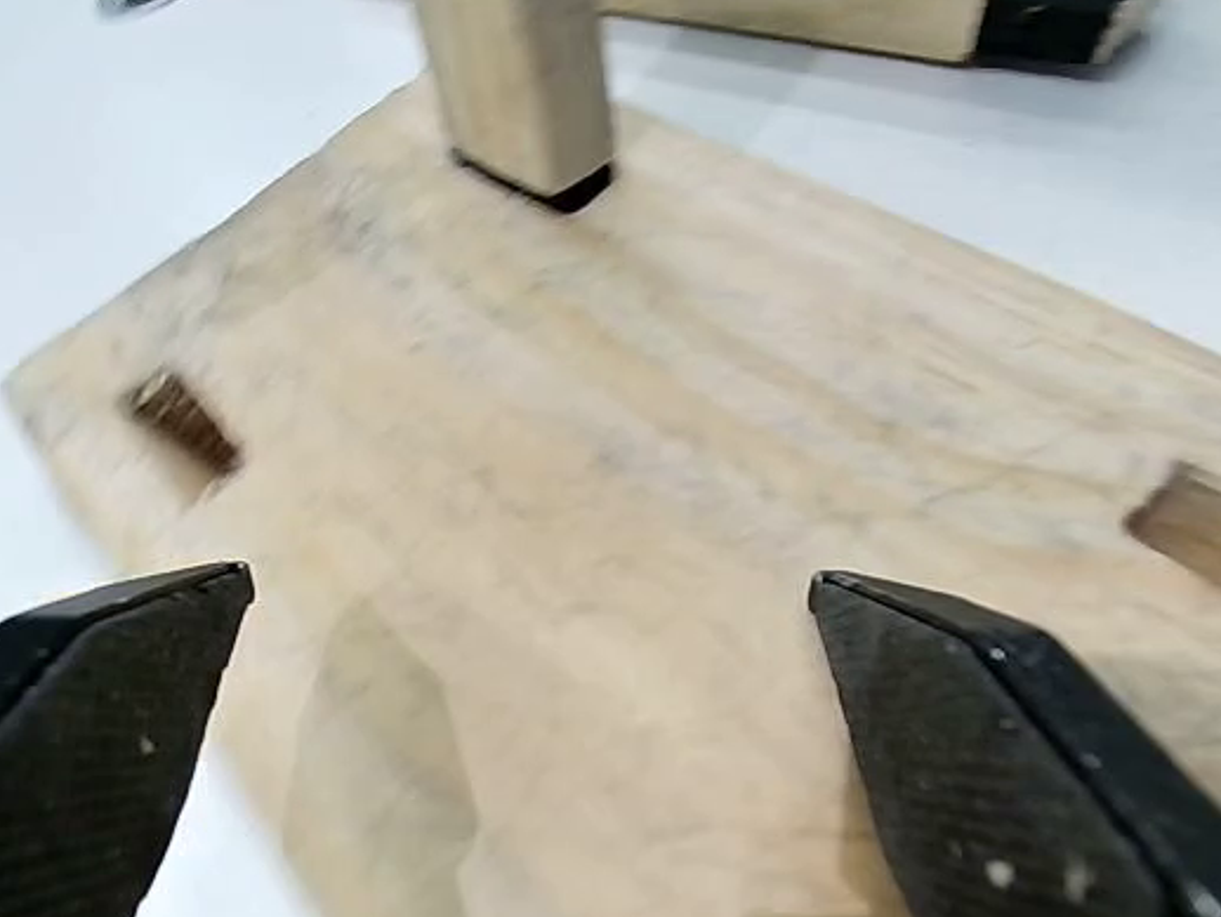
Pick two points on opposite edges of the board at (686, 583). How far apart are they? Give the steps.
Real span ≈ 16.2 cm
Edge pixels: (284, 834), (1123, 313)
Span in pixels = sqrt((1123 - 284)^2 + (834 - 313)^2) = 988 px
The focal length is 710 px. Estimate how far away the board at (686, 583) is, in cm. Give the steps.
Distance = focal length * real span / span in pixels = 710 * 16.2 / 988 = 11.6 cm
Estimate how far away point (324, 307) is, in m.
0.158
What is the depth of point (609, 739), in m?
0.104
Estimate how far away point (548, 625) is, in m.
0.113
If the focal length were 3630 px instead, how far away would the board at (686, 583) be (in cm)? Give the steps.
Distance = focal length * real span / span in pixels = 3630 * 16.2 / 988 = 59.5 cm
